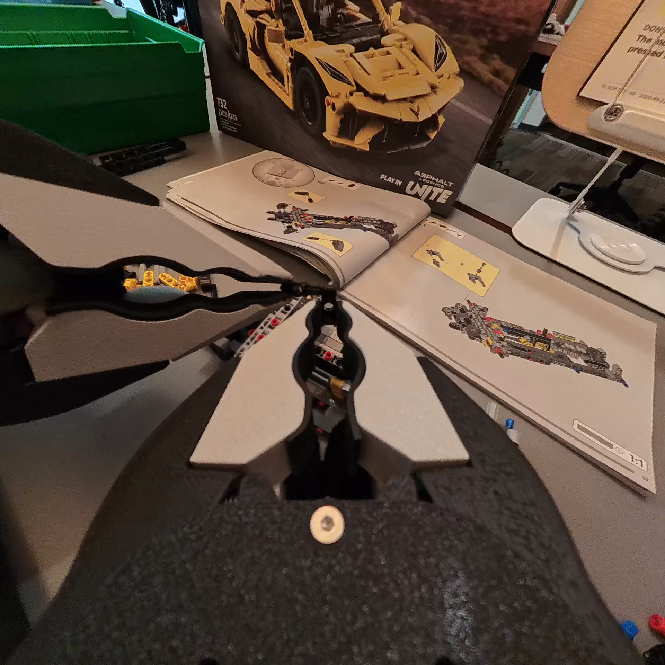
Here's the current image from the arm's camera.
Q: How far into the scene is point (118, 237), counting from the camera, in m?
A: 0.095
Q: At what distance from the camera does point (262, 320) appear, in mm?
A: 222
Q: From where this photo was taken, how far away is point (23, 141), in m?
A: 0.079
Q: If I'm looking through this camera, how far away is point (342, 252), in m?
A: 0.255
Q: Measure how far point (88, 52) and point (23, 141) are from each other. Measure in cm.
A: 36.9
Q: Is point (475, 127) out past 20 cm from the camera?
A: Yes.
